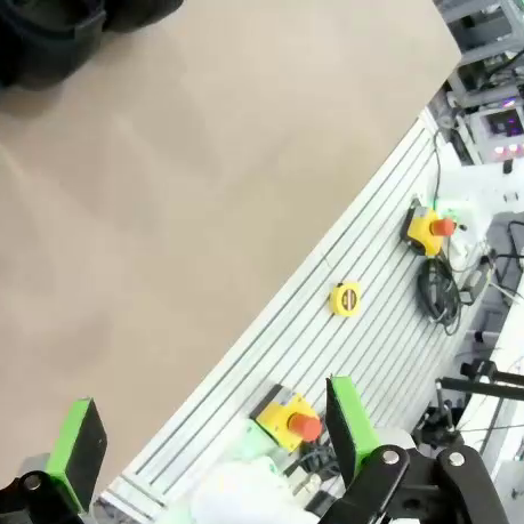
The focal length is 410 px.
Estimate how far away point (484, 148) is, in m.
2.337
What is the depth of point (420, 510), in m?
0.085
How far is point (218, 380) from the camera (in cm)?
61.9
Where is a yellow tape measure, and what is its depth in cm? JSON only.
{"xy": [346, 293], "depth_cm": 71.2}
